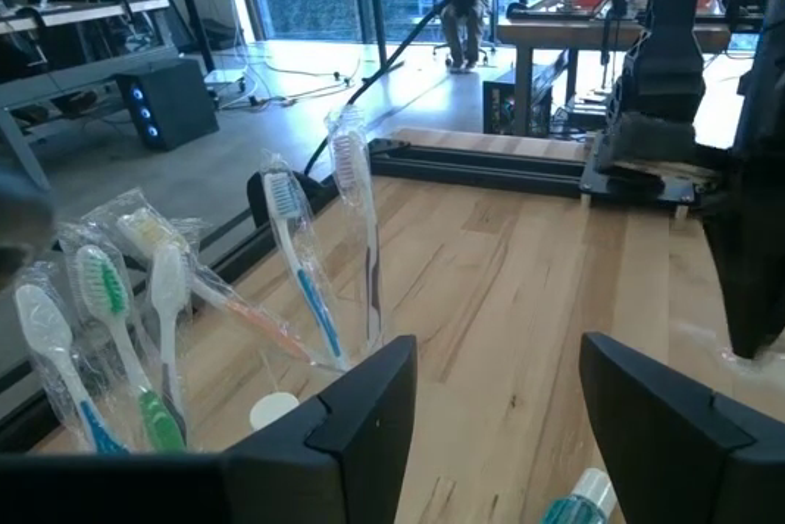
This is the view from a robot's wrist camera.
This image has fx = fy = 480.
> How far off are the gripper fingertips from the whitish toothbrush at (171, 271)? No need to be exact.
0.18 metres
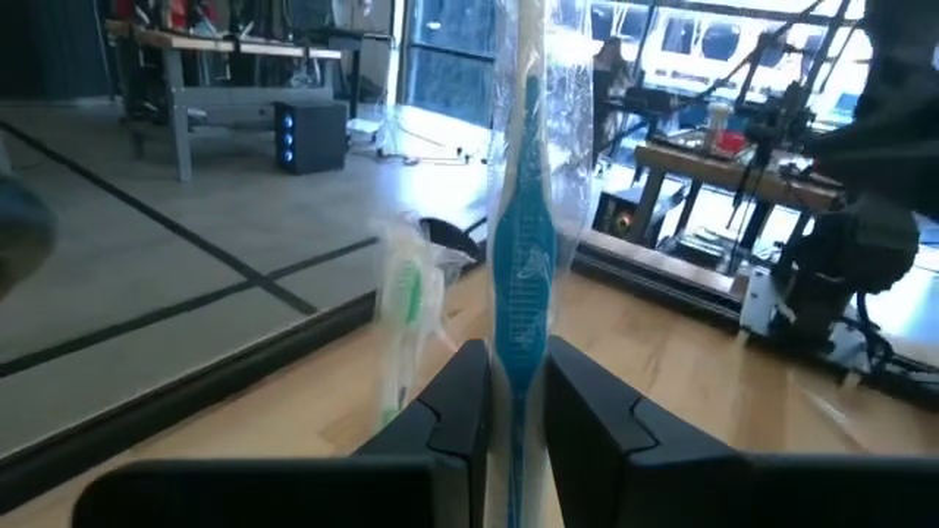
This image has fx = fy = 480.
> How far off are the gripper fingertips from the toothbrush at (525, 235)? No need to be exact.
0.03 metres
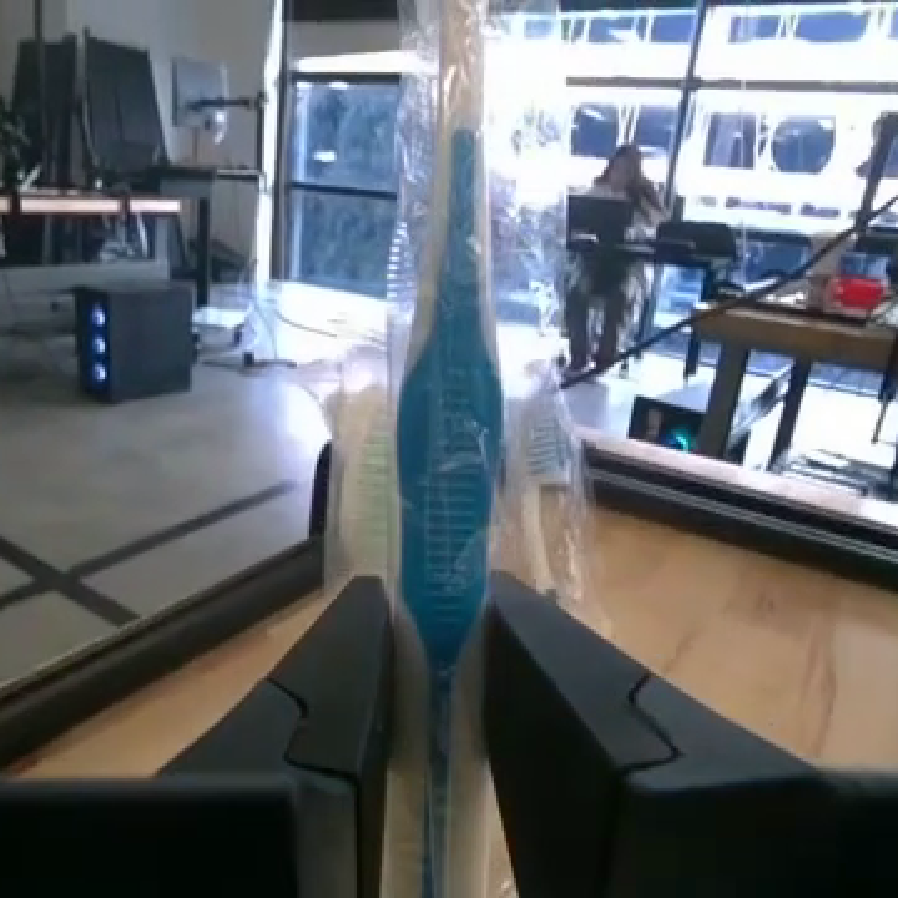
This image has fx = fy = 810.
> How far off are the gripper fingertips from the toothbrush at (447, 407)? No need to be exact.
0.04 metres
